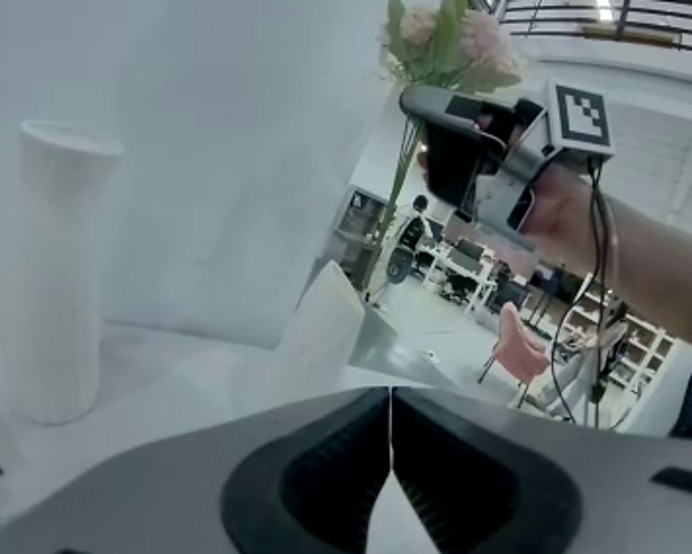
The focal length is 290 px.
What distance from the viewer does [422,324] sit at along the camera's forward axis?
11.742ft

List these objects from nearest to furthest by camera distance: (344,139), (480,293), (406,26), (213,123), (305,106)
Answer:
(406,26) < (213,123) < (305,106) < (344,139) < (480,293)

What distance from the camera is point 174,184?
316 millimetres

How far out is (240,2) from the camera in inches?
9.53

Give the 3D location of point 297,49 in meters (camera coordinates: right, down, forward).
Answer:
(-0.069, -0.281, 0.303)

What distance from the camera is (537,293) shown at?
4580mm

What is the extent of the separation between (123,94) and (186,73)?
0.071 metres

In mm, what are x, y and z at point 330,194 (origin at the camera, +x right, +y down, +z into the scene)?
(-25, -126, 436)

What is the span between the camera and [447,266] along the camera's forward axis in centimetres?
485.0

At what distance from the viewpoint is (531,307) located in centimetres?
462.3

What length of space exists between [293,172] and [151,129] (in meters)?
0.185

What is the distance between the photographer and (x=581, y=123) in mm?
175

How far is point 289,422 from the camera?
0.082 m

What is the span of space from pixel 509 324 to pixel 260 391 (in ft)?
10.185

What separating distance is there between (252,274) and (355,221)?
3237mm

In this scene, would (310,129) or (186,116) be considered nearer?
(186,116)

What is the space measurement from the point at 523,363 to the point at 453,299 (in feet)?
7.525

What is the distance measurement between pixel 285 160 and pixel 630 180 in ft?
12.267

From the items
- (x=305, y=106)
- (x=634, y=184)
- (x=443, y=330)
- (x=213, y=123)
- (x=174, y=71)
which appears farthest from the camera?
(x=443, y=330)

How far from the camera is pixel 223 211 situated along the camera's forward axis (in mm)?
364

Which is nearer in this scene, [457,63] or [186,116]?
[457,63]

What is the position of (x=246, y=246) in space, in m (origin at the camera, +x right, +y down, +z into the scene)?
(-0.140, -0.041, 0.405)
